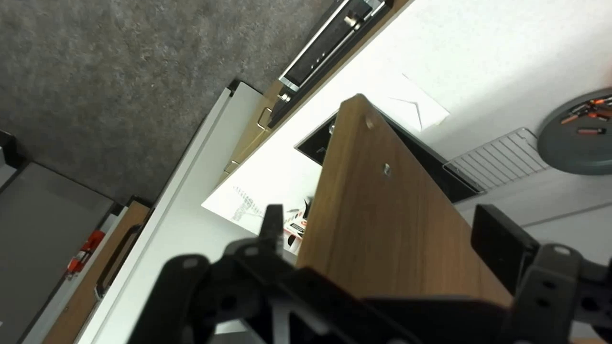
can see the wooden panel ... YES
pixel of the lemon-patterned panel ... not in frame
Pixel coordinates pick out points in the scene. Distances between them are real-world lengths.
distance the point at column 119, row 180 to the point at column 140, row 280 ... 10.6 ft
